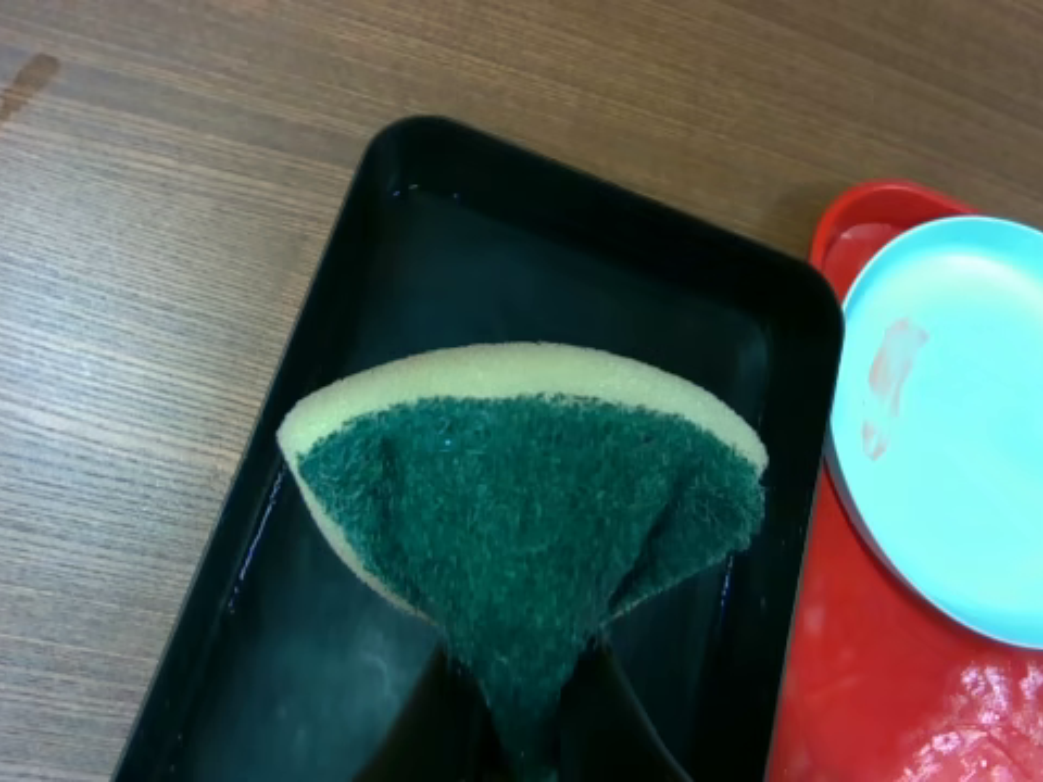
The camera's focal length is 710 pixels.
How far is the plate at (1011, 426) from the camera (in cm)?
32.6
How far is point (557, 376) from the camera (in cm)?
7.3
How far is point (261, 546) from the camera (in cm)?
23.8
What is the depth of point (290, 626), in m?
0.23
